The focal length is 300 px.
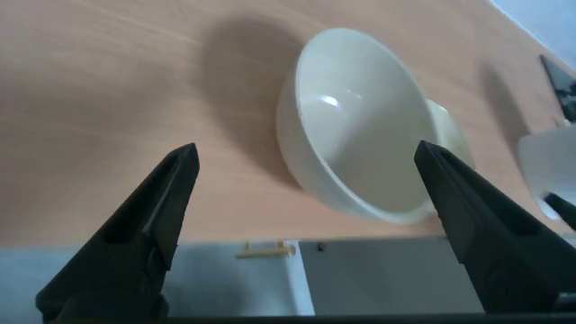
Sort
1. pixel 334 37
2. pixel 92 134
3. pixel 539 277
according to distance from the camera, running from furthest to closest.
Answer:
1. pixel 334 37
2. pixel 92 134
3. pixel 539 277

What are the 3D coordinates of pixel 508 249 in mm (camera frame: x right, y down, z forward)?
(56, 22, 72)

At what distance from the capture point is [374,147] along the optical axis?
252mm

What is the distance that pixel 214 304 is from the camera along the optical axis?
0.896m

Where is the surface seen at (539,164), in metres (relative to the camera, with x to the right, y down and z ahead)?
(0.423, 0.001, 0.483)

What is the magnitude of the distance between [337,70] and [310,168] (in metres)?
0.101

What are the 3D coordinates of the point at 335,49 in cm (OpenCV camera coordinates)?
(3.5, -8.4, 21.5)

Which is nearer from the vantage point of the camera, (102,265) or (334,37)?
(102,265)

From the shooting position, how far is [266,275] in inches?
39.62

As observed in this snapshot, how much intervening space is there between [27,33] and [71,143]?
6.1 cm

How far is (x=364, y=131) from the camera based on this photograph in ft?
0.851

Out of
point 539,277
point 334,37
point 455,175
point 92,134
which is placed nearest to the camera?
point 539,277

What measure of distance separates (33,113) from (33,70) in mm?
23

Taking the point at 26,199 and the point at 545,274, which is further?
the point at 26,199

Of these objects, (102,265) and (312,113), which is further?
(312,113)

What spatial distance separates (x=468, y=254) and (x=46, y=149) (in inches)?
6.91

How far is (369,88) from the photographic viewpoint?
24.8cm

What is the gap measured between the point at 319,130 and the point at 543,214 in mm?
517

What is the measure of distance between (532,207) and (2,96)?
662 mm

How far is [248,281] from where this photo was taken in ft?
3.171

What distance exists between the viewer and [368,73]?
0.239 metres

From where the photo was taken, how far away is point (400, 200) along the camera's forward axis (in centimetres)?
20.8

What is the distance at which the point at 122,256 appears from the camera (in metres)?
0.071
